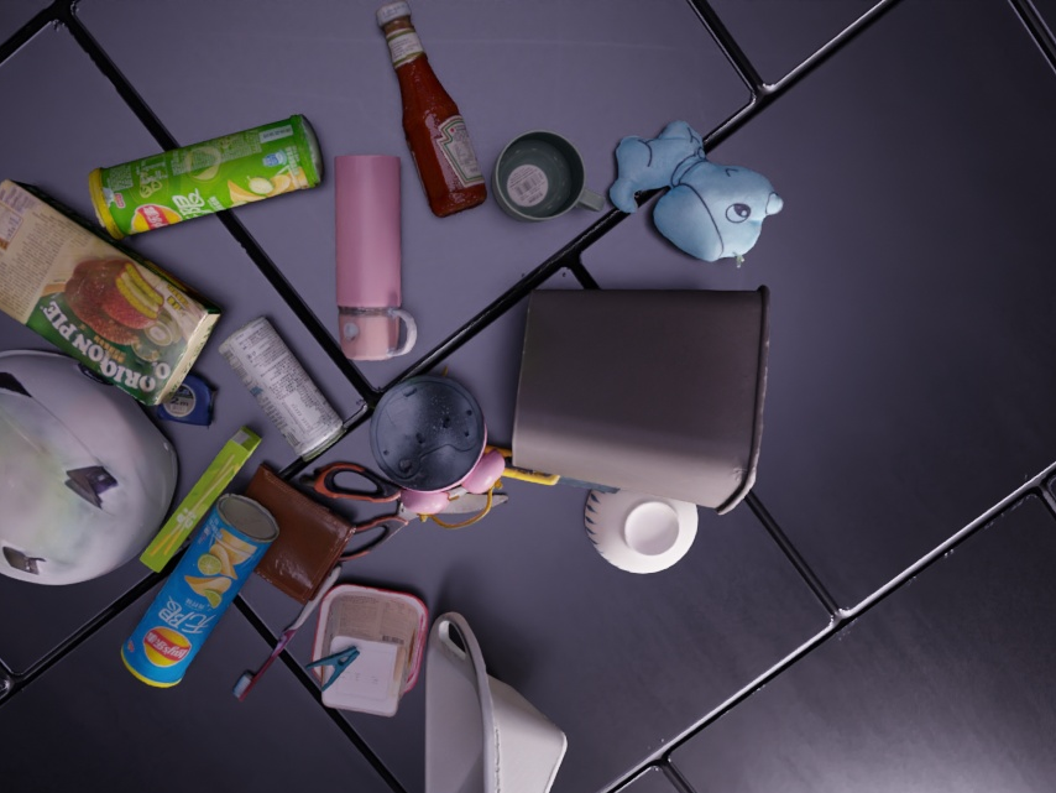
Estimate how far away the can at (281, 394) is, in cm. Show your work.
Opposite edges: (239, 328), (325, 446)
Actual size across the line of sight ≈ 14.8 cm
Size in the image = √((325 - 239)² + (446 - 328)²) = 146 px
Focal length ≈ 1130 px
Distance from the camera = focal length · actual size / size in the image = 1130 · 14.8 / 146 = 114.5 cm
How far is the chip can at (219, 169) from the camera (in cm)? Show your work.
Opposite edges: (93, 206), (319, 145)
Actual size across the line of sight ≈ 22.8 cm
Size in the image = √((319 - 93)² + (206 - 145)²) = 234 px
Distance from the camera = focal length · actual size / size in the image = 1130 · 22.8 / 234 = 110.1 cm
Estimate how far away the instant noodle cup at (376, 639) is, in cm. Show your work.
Opposite edges: (378, 588), (358, 712)
Actual size across the line of sight ≈ 13.0 cm
Size in the image = √((378 - 358)² + (712 - 588)²) = 126 px
Distance from the camera = focal length · actual size / size in the image = 1130 · 13.0 / 126 = 116.6 cm
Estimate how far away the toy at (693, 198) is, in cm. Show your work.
Opposite edges: (618, 143), (757, 240)
Actual size across the line of sight ≈ 16.9 cm
Size in the image = √((757 - 618)² + (240 - 143)²) = 169 px
Distance from the camera = focal length · actual size / size in the image = 1130 · 16.9 / 169 = 113.0 cm
